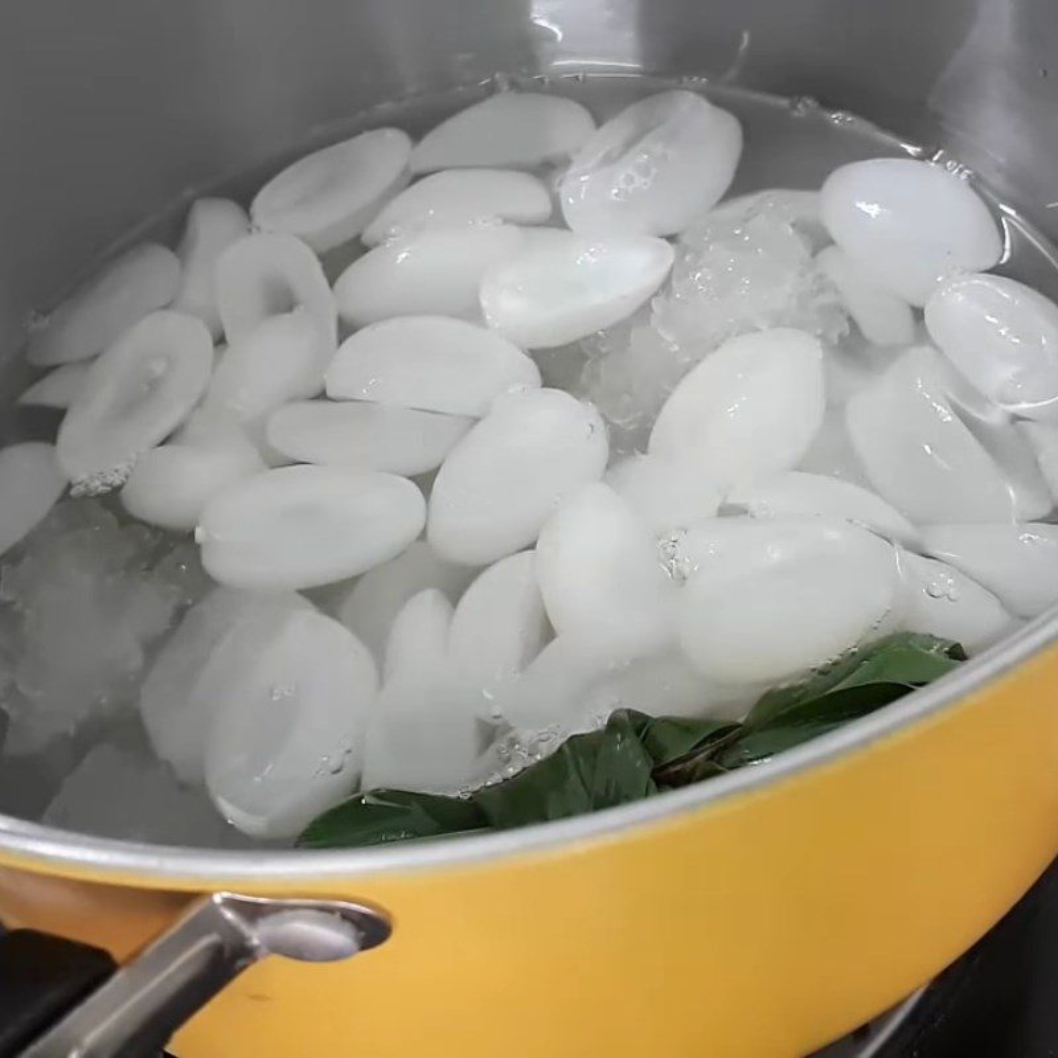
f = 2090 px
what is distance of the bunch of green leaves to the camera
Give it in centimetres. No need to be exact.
~31 cm

